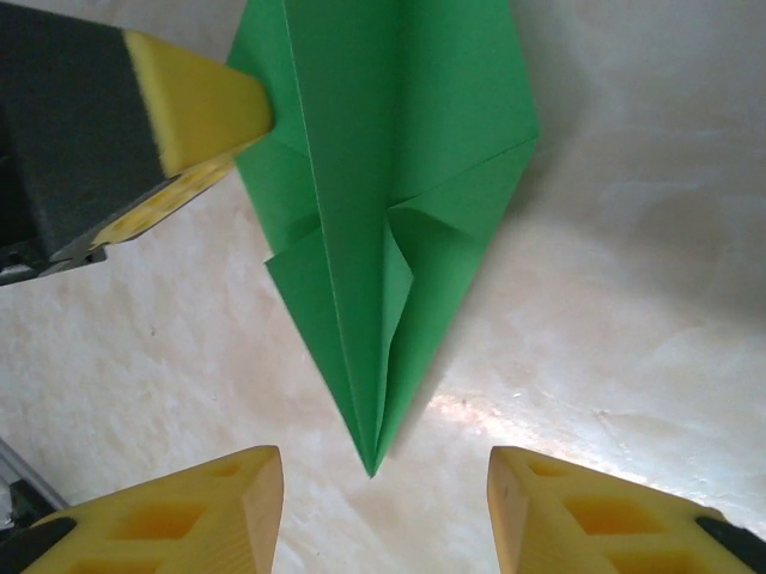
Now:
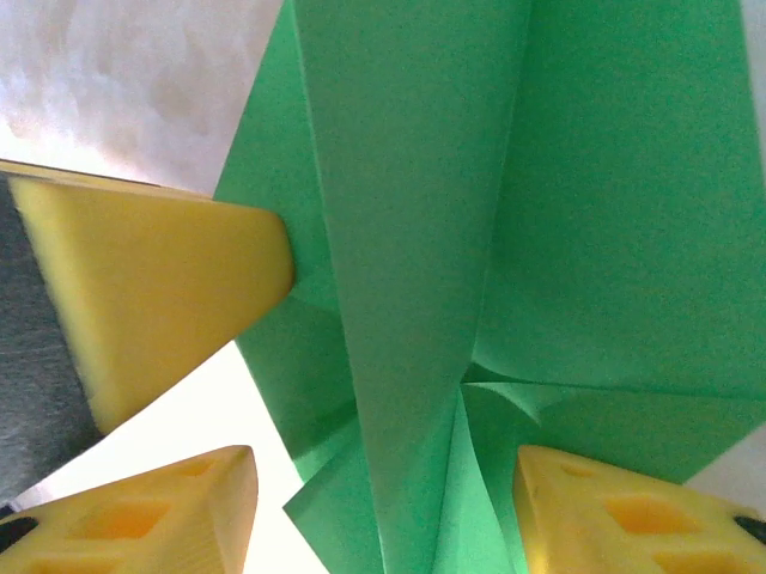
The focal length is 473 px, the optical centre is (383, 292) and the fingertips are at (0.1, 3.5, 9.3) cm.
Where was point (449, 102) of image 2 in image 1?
[364, 18]
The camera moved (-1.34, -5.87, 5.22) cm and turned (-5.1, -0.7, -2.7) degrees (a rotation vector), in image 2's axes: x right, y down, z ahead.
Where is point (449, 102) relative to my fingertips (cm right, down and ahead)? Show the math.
In image 1: (364, 18)
Lens distortion: small
Corrected for the turn = (364, 18) rotated by (5.1, 0.7, 2.7) degrees = (384, -42)
Disparity in y = -42 - 102 = -144 px
Pixels from centre = -42 - 292 = -334 px
Depth = (focal length * move down - pixels from centre * move ahead) / disparity = (473 * (-5.87) - (-334) * 5.22) / (-144) = (-2776.51 - (-1743.48)) / (-144) = -1033.03 / (-144) = 7.2 cm
Right of the camera = (x - centre x) * depth / focal length = (449 - 383) * 7.2 / 473 = 1.0 cm
Down from the camera = (y - centre y) * depth / focal length = (102 - 292) * 7.2 / 473 = -2.9 cm
Offset = (right, down, depth) - fingertips = (1.0, -2.9, 7.2) - (0.1, 3.5, 9.3) = (0.9, -6.4, -2.1) cm
Between the fingers? no
